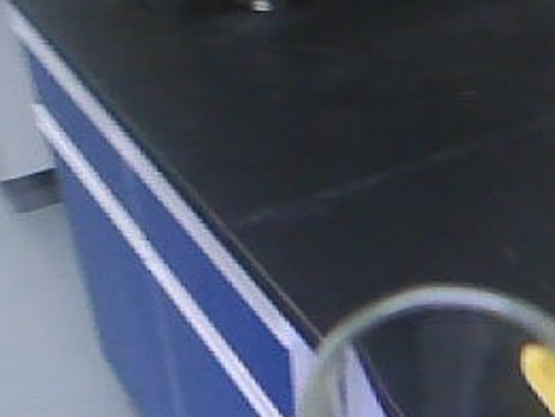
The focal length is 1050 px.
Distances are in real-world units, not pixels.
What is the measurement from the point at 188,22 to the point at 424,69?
10.98 inches

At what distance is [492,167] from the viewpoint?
2.902 feet

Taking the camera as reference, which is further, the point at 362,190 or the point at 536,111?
the point at 536,111

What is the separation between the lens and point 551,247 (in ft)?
2.556

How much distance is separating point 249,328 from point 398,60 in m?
0.341

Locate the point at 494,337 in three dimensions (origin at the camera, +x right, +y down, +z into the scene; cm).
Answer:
(2.2, 1.3, 10.5)

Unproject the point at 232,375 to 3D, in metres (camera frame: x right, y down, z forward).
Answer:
(-0.042, 0.160, 1.019)

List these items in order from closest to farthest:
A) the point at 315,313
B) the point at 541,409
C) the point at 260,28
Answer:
1. the point at 541,409
2. the point at 315,313
3. the point at 260,28

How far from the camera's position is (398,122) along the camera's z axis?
0.965 m

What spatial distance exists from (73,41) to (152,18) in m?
0.091

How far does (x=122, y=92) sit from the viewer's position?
1.051 metres

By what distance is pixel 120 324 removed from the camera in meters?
1.454

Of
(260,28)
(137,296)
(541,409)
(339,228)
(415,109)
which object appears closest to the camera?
(541,409)

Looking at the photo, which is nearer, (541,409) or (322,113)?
(541,409)

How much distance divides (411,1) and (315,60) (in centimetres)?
18.6

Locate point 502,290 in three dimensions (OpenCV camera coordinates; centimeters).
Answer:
(16.0, 5.8, 73.8)

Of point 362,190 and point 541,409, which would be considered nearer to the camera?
point 541,409

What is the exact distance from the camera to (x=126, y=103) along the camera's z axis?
102.9cm

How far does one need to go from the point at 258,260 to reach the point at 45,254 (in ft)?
4.264

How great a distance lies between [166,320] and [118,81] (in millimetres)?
276

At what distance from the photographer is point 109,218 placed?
1272mm

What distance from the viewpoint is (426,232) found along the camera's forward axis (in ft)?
2.655

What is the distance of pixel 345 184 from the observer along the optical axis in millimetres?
879
